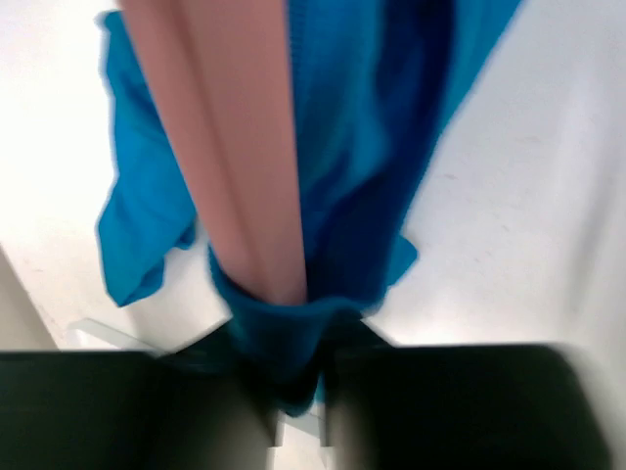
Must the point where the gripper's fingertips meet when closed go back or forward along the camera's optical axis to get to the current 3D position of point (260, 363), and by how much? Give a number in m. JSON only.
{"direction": "back", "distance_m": 0.070}

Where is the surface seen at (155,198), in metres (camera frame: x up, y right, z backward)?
(0.030, -0.115, -0.272)

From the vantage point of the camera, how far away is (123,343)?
447 mm

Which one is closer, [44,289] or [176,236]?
[176,236]

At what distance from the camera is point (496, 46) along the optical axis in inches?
6.53

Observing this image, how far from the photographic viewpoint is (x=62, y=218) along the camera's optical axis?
1.307 feet

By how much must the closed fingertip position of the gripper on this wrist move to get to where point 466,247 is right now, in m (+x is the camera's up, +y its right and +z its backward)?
(0.012, 0.093, -0.071)

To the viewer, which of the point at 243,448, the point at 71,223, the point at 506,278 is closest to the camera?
the point at 243,448

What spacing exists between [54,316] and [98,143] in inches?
13.27

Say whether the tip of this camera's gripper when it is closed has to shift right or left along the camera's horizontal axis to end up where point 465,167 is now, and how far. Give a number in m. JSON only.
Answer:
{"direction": "right", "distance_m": 0.084}

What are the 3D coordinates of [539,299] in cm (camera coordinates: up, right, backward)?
(-3.3, 12.7, -21.6)

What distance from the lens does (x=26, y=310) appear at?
0.562m

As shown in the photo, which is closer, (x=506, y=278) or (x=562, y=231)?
(x=562, y=231)

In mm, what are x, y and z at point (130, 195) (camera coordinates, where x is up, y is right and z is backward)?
(33, -136, -280)

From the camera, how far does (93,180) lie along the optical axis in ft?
1.131

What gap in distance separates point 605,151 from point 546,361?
183 mm

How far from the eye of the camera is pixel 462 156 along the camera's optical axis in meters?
0.198

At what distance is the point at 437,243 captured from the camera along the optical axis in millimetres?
228

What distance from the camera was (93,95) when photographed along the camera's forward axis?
11.56 inches

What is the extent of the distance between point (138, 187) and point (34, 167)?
0.186 metres

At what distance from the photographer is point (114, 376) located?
1.27 inches

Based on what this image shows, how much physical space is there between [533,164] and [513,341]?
0.113 m

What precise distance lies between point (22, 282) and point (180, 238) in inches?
14.84

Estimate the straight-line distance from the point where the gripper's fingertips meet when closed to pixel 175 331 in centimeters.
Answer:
30.4

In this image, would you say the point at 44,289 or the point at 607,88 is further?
the point at 44,289

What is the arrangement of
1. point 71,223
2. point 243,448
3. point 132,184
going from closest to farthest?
point 243,448 → point 132,184 → point 71,223

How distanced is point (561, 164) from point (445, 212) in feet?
0.198
